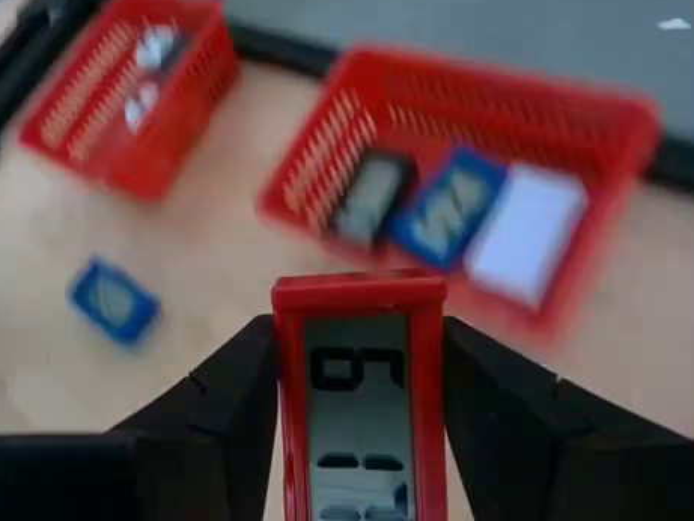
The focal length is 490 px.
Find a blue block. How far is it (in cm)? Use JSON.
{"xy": [437, 222], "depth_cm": 25.6}
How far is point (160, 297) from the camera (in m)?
0.316
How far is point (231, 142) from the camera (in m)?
0.345
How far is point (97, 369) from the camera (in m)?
0.312
